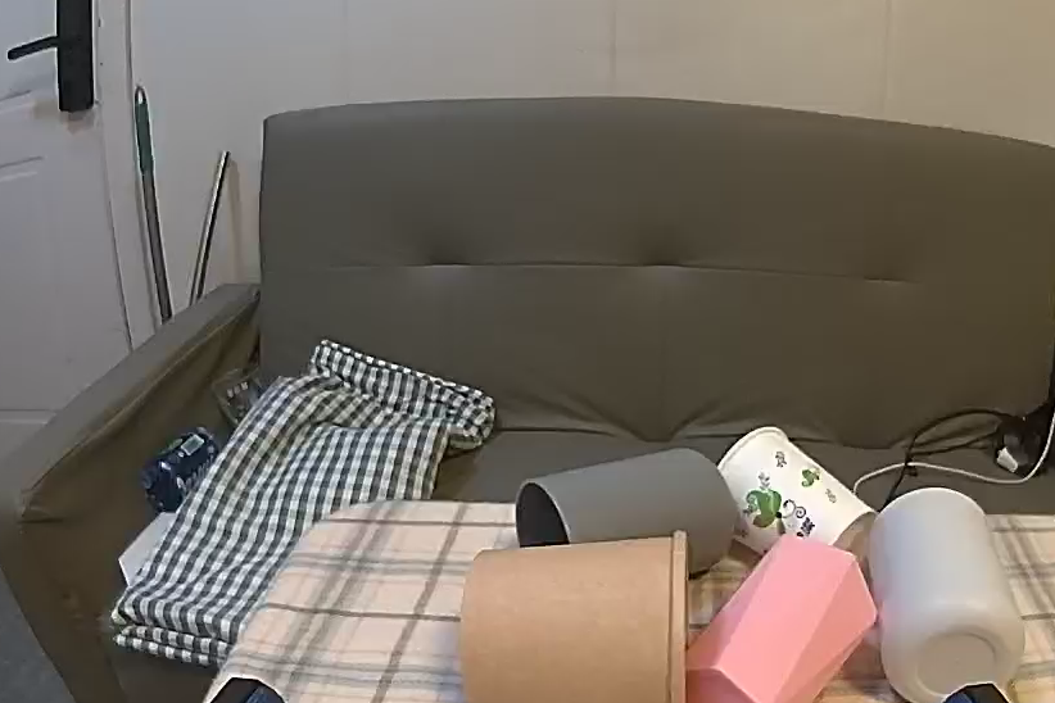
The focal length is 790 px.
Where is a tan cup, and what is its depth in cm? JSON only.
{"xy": [570, 636], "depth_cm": 29.6}
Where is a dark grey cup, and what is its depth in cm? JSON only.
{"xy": [662, 491], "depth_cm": 40.4}
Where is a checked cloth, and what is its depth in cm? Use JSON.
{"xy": [349, 434], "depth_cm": 90.2}
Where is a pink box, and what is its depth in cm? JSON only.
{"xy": [791, 625], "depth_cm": 32.1}
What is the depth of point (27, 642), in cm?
104.1
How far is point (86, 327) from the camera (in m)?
1.217
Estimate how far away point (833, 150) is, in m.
0.955
